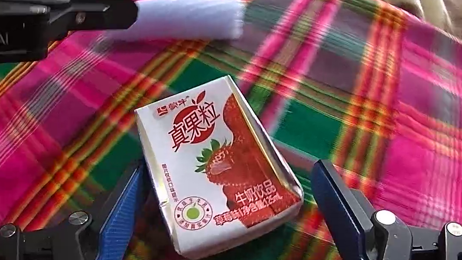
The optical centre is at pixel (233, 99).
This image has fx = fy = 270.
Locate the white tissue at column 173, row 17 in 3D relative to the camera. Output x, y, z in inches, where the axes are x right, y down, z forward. (-1.6, -2.4, 7.7)
